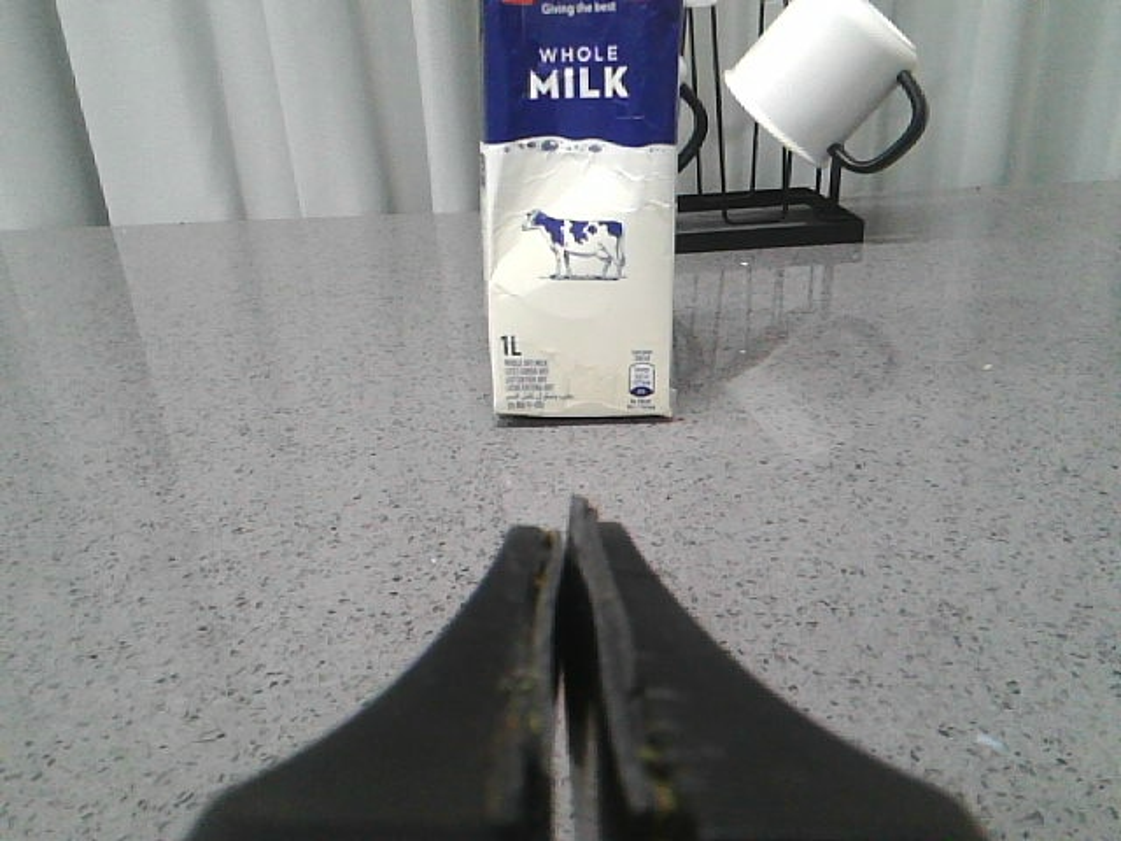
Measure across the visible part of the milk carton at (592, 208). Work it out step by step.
Real size ≈ 7.2 cm
Edge pixels: (482, 208), (673, 208)
Size in the image = 673 − 482 = 191 px
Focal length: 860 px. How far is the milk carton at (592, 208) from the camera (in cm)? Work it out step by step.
Depth = focal length × real size ÷ size in the image = 860 × 7.2 ÷ 191 = 32.4 cm
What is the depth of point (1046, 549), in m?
0.26
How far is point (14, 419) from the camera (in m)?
0.40
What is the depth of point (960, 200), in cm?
72.3
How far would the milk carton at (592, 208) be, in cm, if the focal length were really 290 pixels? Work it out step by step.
Depth = focal length × real size ÷ size in the image = 290 × 7.2 ÷ 191 = 10.9 cm
